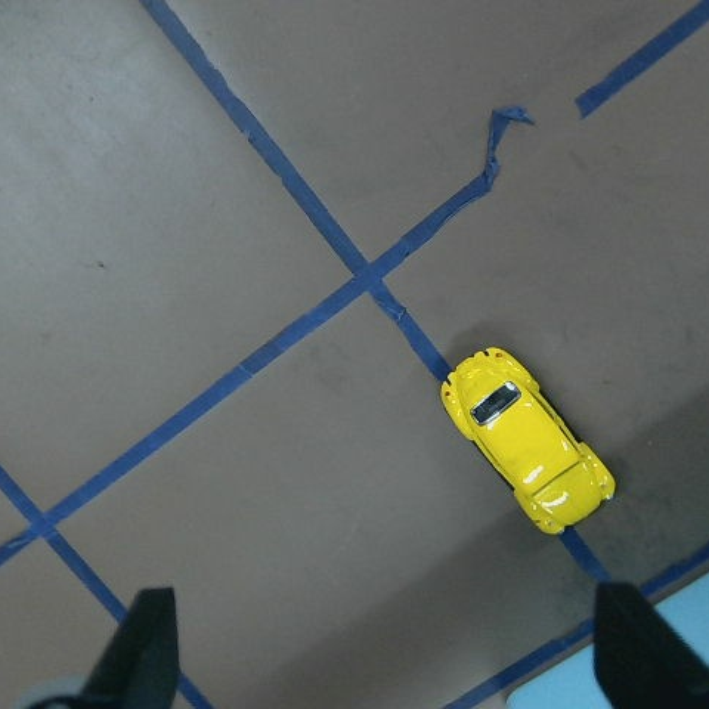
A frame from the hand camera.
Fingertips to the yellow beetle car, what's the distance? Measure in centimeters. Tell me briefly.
Around 19.3 centimeters to the yellow beetle car.
